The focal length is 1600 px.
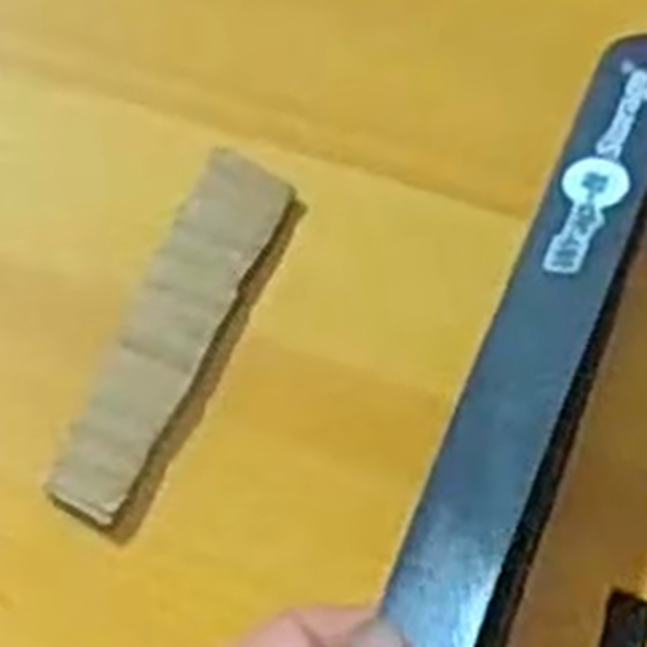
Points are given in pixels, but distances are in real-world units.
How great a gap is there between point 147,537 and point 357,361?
0.194 feet

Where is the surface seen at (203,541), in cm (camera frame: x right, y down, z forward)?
(-2.5, 4.5, 32.9)

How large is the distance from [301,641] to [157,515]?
51mm

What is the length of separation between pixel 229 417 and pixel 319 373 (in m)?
0.022

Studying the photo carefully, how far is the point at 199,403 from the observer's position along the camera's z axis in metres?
0.337

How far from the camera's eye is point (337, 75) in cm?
37.8

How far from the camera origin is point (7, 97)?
364 mm

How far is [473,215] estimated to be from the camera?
1.196 ft

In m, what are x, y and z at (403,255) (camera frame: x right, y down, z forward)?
(0.018, -0.015, 0.357)

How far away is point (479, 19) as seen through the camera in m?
0.383

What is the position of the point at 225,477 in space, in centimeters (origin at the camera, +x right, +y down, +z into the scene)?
(-2.1, 3.2, 33.3)

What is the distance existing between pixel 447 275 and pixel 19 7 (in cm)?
12.0

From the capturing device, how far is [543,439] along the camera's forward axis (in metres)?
0.296

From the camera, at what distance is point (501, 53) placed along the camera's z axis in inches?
15.04

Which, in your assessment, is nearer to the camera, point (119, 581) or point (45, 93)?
point (119, 581)

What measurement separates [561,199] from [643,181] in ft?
0.056

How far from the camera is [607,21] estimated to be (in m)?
0.382

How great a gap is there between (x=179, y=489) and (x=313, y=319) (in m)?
0.048

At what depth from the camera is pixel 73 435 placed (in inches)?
13.05

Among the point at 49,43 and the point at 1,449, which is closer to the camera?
the point at 1,449
